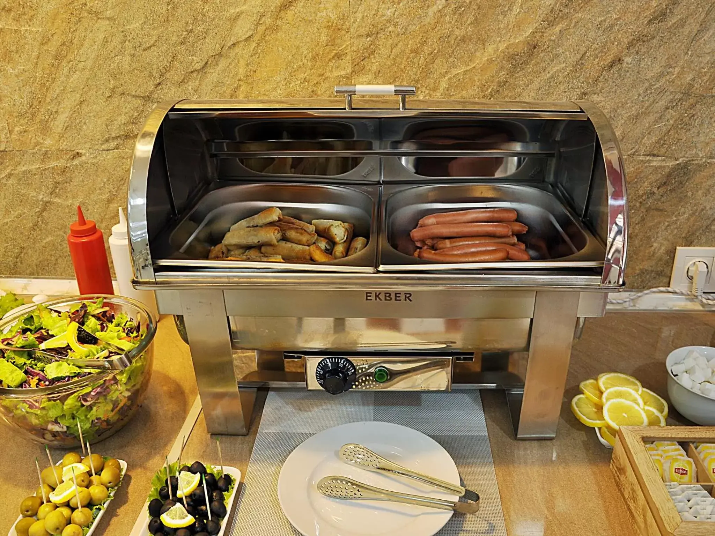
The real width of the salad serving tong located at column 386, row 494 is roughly 4.4 cm.
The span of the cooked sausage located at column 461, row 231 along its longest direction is 12.9 cm.
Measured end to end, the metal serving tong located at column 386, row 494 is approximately 18.7 cm.
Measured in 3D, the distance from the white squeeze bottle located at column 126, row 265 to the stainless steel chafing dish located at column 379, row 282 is 49.9 cm.
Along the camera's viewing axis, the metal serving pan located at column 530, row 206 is 115.5 cm out.
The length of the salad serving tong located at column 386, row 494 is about 18.3 cm.
